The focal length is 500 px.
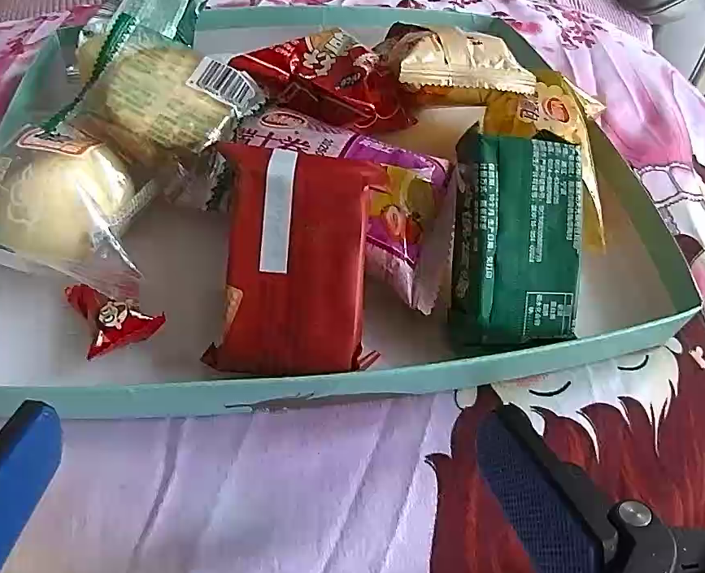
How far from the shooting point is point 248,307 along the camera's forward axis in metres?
0.15

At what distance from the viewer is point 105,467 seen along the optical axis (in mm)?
138

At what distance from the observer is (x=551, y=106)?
7.83 inches

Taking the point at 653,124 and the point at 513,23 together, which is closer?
the point at 653,124

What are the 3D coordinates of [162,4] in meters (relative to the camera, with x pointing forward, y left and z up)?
(0.216, 0.094, 0.147)

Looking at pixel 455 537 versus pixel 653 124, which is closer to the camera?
pixel 455 537

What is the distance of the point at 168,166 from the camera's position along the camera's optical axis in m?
0.17

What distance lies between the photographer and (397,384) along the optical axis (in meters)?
0.15

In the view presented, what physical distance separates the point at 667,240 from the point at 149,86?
0.23 m

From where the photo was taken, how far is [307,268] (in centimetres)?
14.6

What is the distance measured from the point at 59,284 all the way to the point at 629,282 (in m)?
0.24

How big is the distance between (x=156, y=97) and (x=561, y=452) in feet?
0.63

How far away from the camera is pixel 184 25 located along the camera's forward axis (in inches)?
8.57

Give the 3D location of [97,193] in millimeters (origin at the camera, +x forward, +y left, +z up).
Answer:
(150, 85, 31)

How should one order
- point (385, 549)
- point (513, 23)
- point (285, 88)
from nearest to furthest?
point (385, 549), point (285, 88), point (513, 23)

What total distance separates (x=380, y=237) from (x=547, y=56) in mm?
268

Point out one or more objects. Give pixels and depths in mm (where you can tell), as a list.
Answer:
- red packet [298, 254]: 146 mm
- shallow teal tray [174, 401]: 140 mm
- small red candy [115, 320]: 149 mm
- green packet [515, 239]: 160 mm
- clear-wrapped pale bun [53, 197]

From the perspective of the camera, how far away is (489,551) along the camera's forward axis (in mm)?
140
